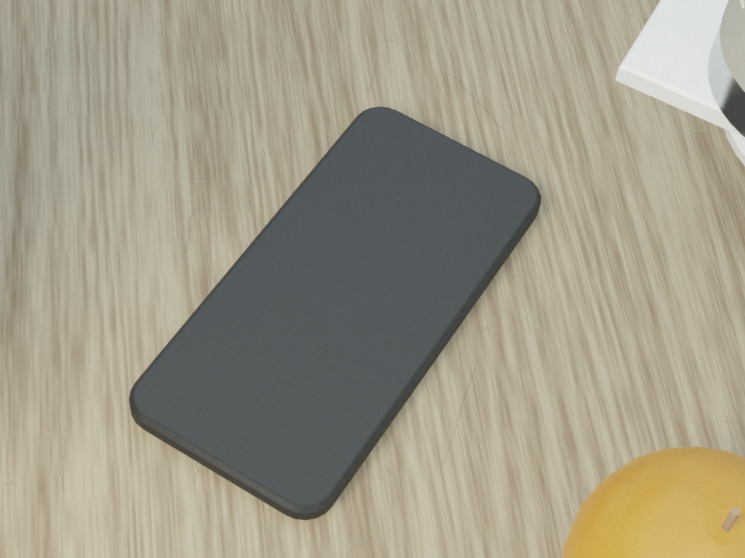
**How far is the spot at (496, 381) to the phone at (335, 311)?**
6.0cm

**Estimate the distance from the camera to the phone at (335, 311).**
53.5cm

**Work out how far the spot at (272, 443) is from the spot at (355, 286).**
6.8cm

**At what distance from the camera does the spot at (496, 381) appear?**
53.3cm

**As seen in the photo, which lies farther from the camera: the spot at (673, 22) or the spot at (382, 139)?**
the spot at (382, 139)

**Under 23cm from the camera, the spot at (272, 443)?**
no

**Is the gap between the camera and the spot at (382, 385) smaller than 40cm?**
no

